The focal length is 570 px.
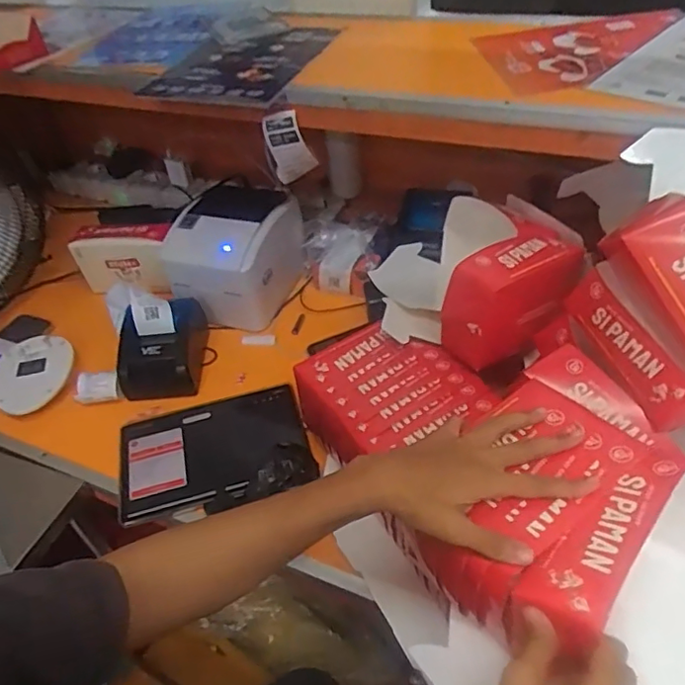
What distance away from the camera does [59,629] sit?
0.361 metres

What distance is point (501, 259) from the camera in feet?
2.076

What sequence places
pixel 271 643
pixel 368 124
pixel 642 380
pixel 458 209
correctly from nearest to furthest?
pixel 642 380 < pixel 368 124 < pixel 458 209 < pixel 271 643

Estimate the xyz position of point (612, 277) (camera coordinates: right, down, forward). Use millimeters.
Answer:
(279, -67, 596)

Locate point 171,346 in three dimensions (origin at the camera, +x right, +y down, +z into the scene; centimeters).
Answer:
(-25.3, 0.6, 84.0)

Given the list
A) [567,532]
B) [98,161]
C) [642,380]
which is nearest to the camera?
[567,532]

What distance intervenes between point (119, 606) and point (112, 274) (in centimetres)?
74.0

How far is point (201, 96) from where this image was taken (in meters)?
0.768

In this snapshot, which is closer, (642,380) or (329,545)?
(642,380)

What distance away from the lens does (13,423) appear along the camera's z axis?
84.9 cm

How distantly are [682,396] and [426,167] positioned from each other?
0.743m

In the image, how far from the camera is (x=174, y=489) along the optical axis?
728 mm

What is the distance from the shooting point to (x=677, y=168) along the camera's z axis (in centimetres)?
58.3

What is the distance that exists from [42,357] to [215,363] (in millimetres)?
287

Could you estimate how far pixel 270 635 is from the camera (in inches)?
38.33

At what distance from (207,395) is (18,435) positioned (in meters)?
0.292

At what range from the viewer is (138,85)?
0.883 meters

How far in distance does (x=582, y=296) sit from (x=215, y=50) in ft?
2.300

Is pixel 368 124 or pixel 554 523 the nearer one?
pixel 554 523

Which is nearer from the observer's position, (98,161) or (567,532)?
(567,532)

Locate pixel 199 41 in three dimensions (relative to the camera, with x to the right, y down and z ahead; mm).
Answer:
(-247, -519, 1003)

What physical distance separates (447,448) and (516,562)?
0.097 meters

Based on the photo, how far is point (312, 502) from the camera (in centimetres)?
42.6
